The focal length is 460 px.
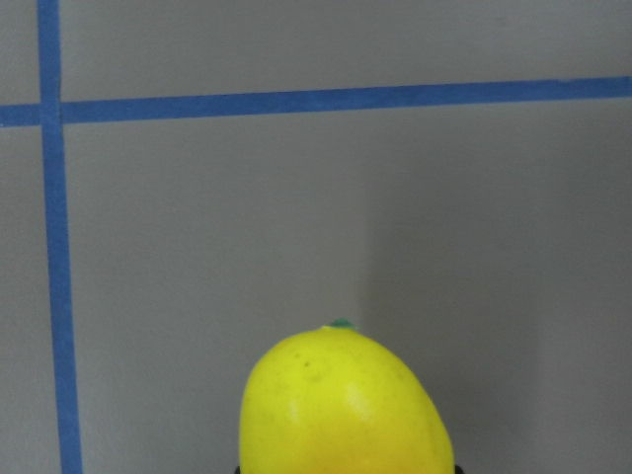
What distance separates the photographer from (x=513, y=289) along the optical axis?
0.790 feet

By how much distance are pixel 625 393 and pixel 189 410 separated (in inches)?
9.04

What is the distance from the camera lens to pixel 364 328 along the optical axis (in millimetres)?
243

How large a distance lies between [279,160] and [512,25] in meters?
0.14

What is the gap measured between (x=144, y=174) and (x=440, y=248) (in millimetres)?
160

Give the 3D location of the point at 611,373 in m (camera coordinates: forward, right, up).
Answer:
(0.238, 0.154, -0.070)

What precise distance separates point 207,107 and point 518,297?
19.1cm

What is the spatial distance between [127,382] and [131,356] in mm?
14

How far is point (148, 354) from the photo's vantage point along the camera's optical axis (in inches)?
9.57

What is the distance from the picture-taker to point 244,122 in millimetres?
239

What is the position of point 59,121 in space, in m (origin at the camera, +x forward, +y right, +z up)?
(0.238, -0.134, 0.061)

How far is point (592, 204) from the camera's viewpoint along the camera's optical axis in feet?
0.78

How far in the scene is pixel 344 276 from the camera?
0.24 metres

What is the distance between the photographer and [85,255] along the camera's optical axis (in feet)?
0.79

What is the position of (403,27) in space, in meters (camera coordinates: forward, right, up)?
(0.237, 0.045, 0.110)

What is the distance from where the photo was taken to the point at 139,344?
0.24m

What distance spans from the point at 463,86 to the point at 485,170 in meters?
0.04

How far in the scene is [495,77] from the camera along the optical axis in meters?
0.24
